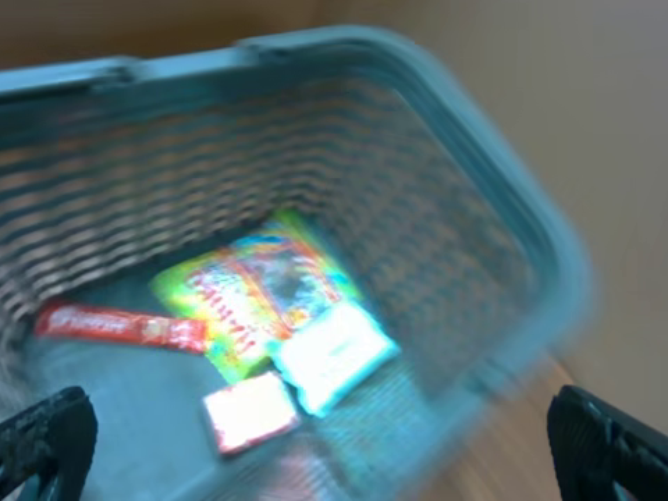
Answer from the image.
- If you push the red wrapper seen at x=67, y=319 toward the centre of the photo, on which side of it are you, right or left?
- left
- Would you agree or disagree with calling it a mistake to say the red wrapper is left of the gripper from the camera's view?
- disagree
